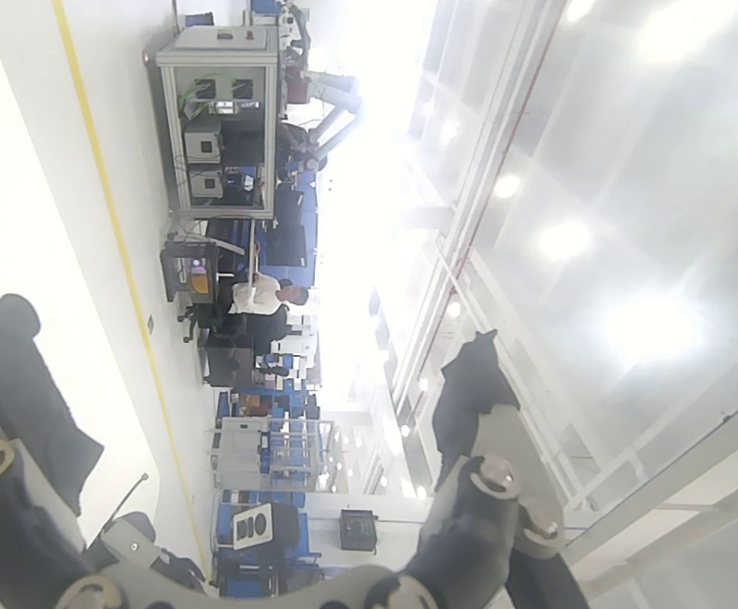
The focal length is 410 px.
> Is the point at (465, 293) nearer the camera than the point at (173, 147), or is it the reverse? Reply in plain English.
Closer: the point at (173, 147)
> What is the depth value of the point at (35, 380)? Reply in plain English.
Approximately 8 centimeters.
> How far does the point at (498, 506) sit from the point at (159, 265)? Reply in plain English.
Estimated: 344 centimeters.
